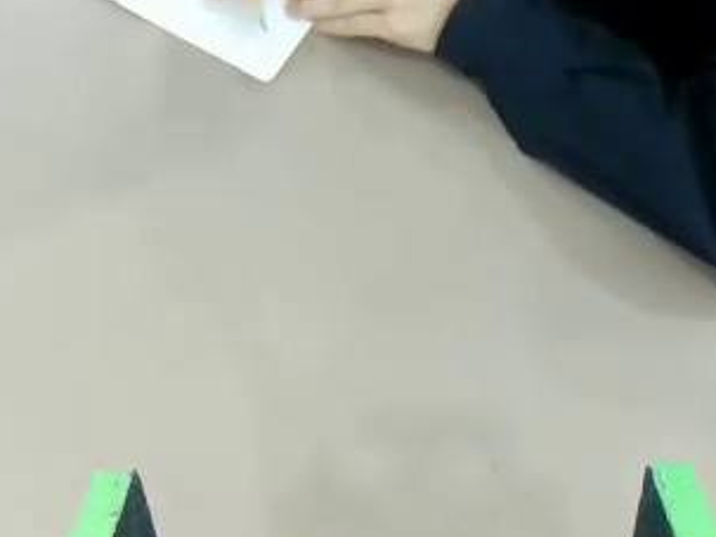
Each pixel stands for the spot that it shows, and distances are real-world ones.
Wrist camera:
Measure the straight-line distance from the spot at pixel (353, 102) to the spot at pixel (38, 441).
31.0 cm
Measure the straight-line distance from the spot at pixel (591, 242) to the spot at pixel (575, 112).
9.0 cm
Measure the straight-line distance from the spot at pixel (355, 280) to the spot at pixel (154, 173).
15.8 cm
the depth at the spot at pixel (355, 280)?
55.3 cm
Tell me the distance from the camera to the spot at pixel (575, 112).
52.0 cm
